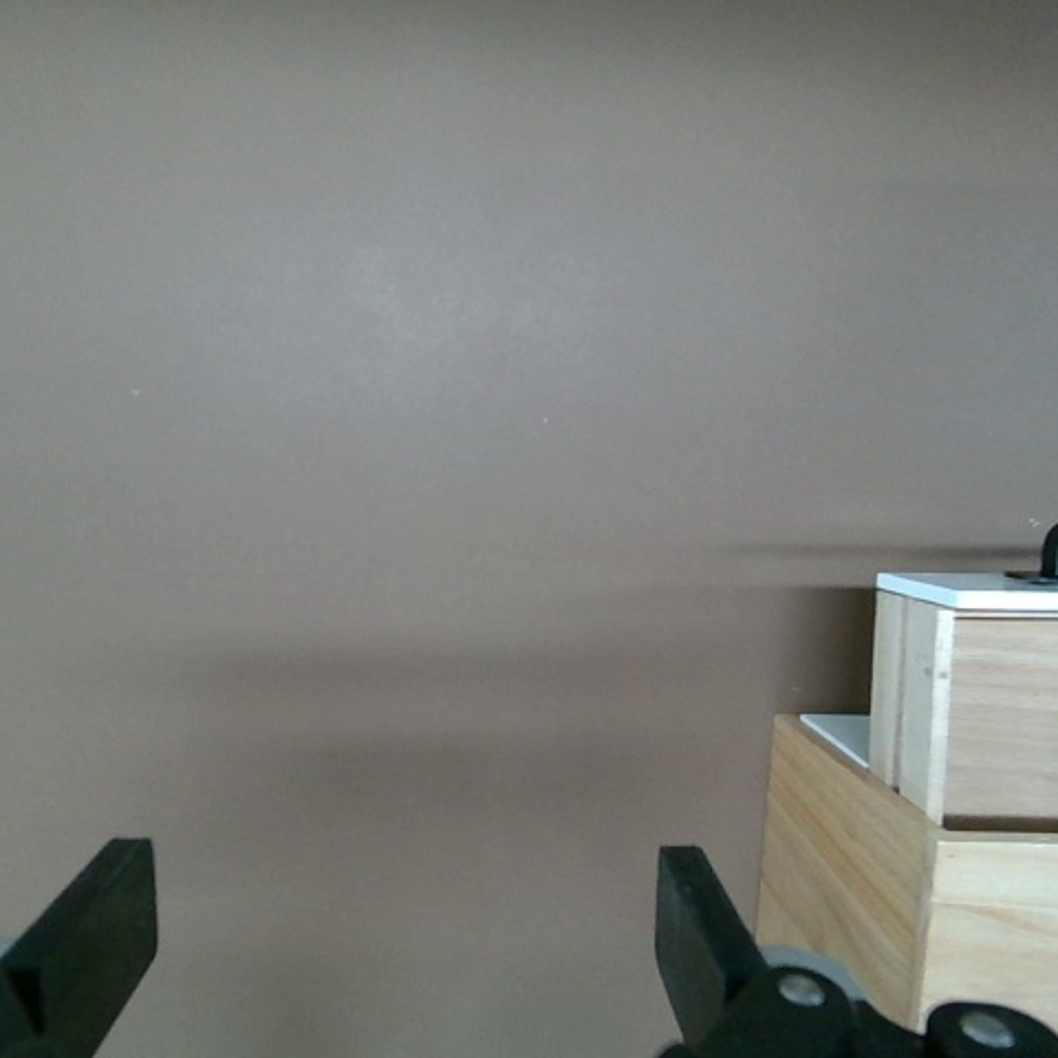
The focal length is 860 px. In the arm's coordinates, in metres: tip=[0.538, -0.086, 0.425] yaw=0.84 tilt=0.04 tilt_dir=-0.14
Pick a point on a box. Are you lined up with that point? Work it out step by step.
Box: at (1041, 924)
Going straight down, the gripper lands at: (434, 552)
Offset right in the image: about 0.291 m
Offset up in the image: about -0.160 m
Image right, in the arm's axes = (cos(yaw), sin(yaw)) = (cos(0.84), sin(0.84)) = (0.667, 0.745)
Image up, in the arm's axes = (-sin(yaw), cos(yaw)) = (-0.745, 0.667)
Move = offset right * image right + offset up * image up = 0.291 * (0.667, 0.745) + (-0.160) * (-0.745, 0.667) = (0.313, 0.110) m
Goal = tip + move = (0.538, -0.086) + (0.313, 0.110) = (0.851, 0.024) m
Distance to move = sqrt(0.313^2 + 0.110^2) = 0.332 m
Lined up (within 0.02 m)? 0.332 >= 0.02, so no
